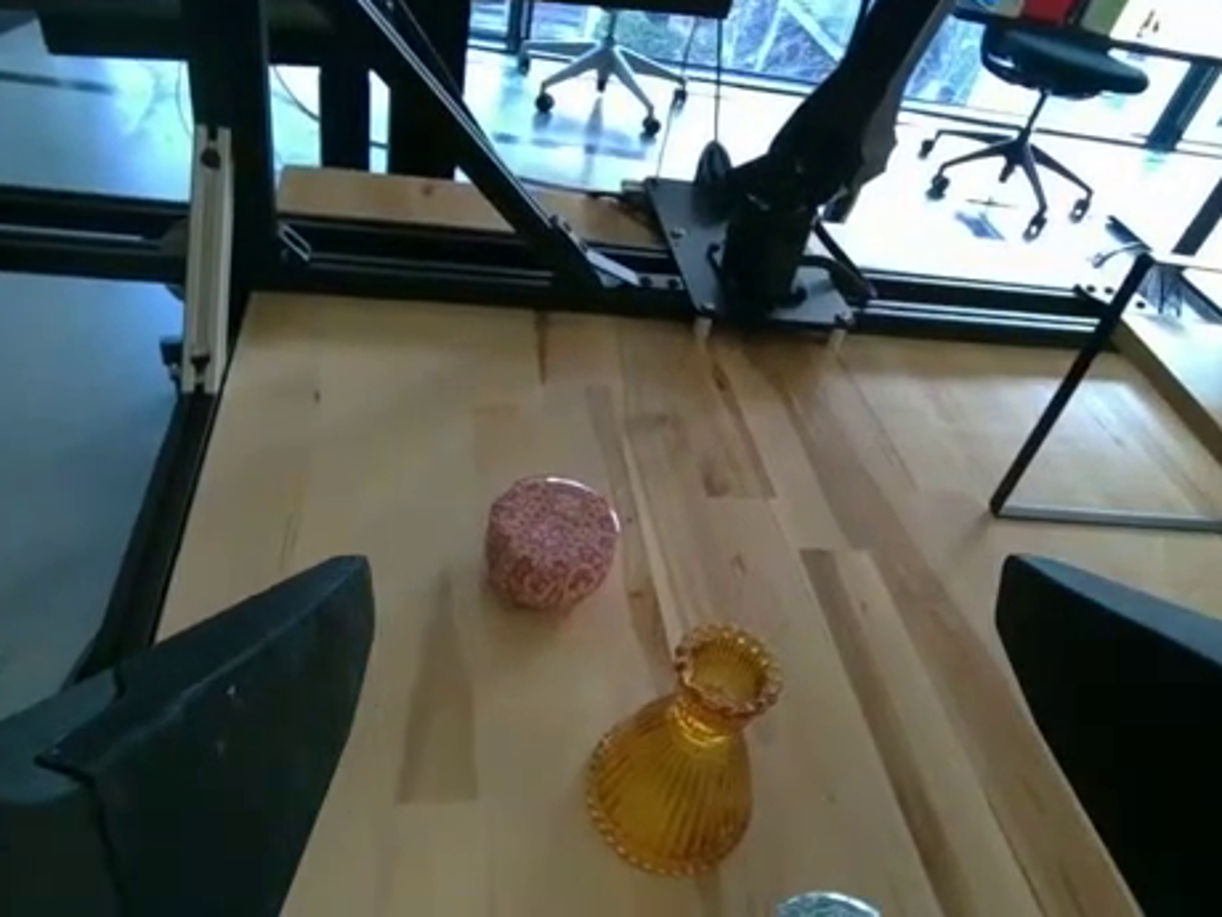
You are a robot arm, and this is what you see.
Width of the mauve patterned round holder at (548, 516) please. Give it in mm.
About 60 mm.
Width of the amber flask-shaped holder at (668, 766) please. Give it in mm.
About 57 mm.
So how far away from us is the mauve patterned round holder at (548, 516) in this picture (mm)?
About 412 mm.
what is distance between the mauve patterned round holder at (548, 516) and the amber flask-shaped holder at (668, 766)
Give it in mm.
About 135 mm.
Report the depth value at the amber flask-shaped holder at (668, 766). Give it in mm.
About 323 mm.
